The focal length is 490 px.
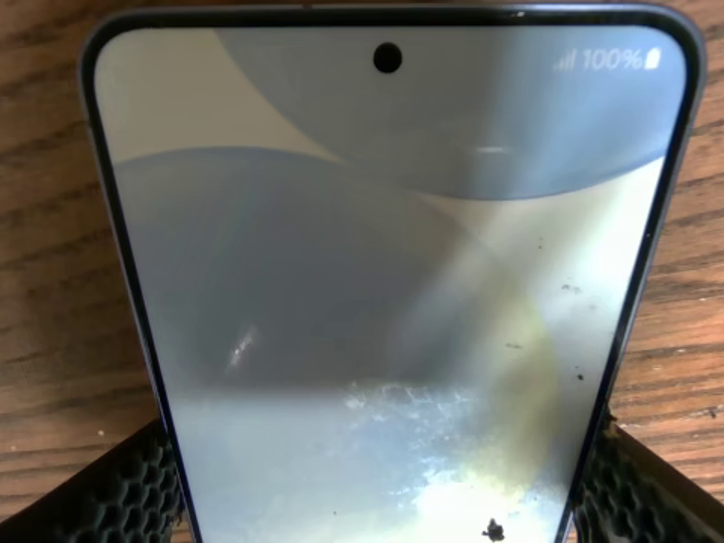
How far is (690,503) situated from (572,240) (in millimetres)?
37

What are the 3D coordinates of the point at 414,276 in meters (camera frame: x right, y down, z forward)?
(0.007, 0.001, 0.066)

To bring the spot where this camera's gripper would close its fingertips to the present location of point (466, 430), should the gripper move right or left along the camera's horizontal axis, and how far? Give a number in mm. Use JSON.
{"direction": "right", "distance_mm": 19}

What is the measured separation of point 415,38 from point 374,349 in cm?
4.1

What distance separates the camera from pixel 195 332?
71 millimetres

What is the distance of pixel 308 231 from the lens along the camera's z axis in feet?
0.208

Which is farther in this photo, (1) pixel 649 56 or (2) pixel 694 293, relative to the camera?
(2) pixel 694 293

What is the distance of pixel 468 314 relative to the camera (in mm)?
69

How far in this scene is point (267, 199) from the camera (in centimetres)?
6.2

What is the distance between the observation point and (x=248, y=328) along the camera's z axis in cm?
7.0

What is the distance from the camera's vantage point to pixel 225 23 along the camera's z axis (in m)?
0.054

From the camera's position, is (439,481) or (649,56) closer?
(649,56)

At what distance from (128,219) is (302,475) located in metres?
0.051

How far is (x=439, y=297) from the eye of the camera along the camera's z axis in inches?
2.67

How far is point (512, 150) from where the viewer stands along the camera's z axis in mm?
58

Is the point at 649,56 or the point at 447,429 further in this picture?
the point at 447,429

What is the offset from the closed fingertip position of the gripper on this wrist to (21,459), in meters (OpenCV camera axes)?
(-0.067, 0.004, 0.003)

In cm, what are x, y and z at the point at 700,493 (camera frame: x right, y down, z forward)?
(4.5, 3.0, 6.5)

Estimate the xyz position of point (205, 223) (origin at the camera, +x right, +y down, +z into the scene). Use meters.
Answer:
(-0.020, -0.006, 0.063)

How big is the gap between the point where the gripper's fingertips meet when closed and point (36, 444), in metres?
0.063

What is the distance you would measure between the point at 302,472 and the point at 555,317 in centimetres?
4.9

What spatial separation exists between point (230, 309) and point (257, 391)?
0.015 meters

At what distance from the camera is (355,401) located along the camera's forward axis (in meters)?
0.076

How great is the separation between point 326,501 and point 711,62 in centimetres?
9.0
